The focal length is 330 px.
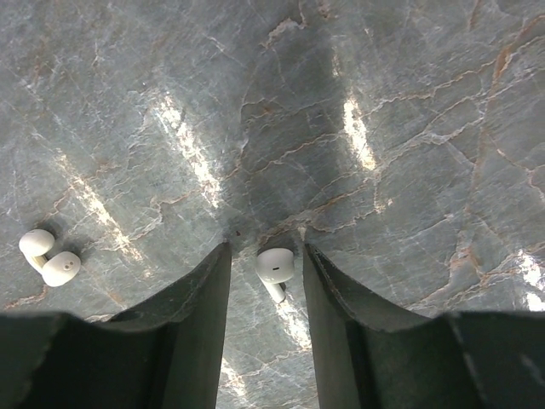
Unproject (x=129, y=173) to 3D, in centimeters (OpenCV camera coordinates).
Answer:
(-5.8, -1.3, 13.8)

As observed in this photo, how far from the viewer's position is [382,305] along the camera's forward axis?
81 mm

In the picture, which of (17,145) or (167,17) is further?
(17,145)

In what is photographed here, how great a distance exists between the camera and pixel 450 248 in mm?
148

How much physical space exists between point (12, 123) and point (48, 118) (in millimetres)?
15

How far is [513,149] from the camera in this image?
126 millimetres

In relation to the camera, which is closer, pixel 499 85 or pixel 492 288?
pixel 499 85

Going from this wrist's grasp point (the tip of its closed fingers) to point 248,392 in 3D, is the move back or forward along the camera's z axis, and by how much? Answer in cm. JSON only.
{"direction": "forward", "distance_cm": 5.3}

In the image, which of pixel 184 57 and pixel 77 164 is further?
pixel 77 164

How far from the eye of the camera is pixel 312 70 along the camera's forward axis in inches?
4.58

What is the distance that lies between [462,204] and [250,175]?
0.089 meters

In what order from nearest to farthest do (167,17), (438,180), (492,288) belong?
(167,17), (438,180), (492,288)

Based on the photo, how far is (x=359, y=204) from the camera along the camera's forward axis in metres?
0.140

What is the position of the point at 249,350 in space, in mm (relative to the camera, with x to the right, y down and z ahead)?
(-12, 81, 184)

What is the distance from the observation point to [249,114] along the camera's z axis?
12.4 cm

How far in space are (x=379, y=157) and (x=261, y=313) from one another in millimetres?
98

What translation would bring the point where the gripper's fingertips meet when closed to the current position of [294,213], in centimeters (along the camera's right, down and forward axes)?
(1.2, -1.7, -0.6)

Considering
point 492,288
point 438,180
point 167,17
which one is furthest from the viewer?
point 492,288

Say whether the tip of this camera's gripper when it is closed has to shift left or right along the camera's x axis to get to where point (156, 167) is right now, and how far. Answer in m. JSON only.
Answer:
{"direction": "left", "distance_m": 0.045}

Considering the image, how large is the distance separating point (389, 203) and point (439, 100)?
0.043m

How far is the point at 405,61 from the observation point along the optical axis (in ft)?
0.373

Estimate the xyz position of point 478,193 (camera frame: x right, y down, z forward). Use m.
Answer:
(0.085, -0.005, 0.135)

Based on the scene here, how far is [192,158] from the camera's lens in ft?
0.438

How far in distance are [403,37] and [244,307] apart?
0.136 metres

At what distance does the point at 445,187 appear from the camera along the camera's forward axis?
0.134 meters

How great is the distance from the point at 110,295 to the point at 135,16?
130mm

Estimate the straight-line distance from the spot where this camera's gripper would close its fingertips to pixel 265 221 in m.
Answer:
0.014
